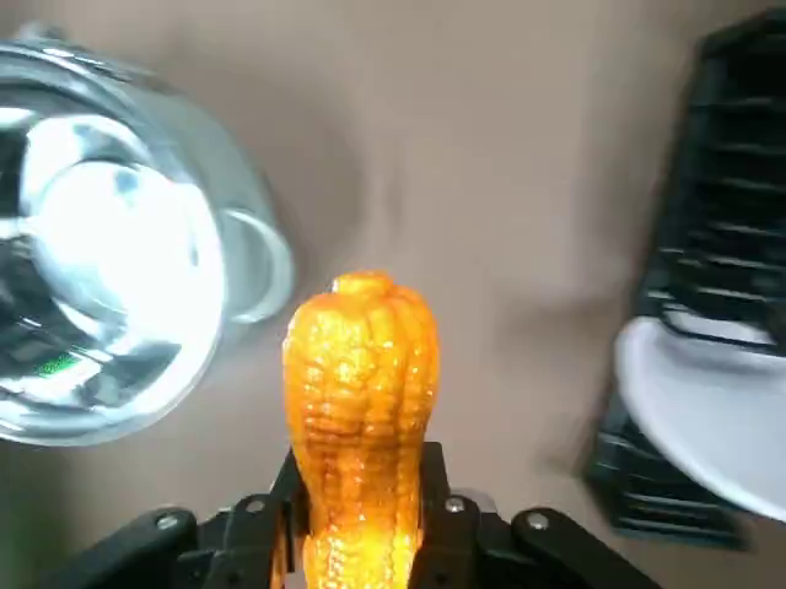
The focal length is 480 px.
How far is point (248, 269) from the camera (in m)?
0.309
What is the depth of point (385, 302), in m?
0.126
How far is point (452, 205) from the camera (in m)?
0.408
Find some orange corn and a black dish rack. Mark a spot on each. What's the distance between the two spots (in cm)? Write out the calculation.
Orange corn: at (361, 352), depth ≈ 11.7 cm
Black dish rack: at (714, 276), depth ≈ 37.4 cm
Gap across the image ≈ 26.3 cm
Depth gap = 37.4 − 11.7 = 25.7 cm
Total distance = √(gap across the image² + depth gap²) = √(26.3² + 25.7²) = 36.8 cm
